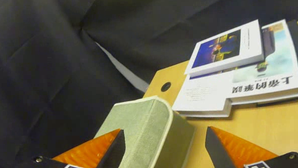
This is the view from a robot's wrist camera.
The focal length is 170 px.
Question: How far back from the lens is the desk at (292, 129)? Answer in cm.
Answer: 22.8

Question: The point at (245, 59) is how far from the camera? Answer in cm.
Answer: 34.2

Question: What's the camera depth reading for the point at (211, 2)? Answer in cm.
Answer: 52.7

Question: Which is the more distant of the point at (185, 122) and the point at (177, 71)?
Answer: point at (177, 71)

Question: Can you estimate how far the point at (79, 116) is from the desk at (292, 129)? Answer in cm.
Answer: 100.4

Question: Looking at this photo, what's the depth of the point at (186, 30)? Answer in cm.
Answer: 69.0

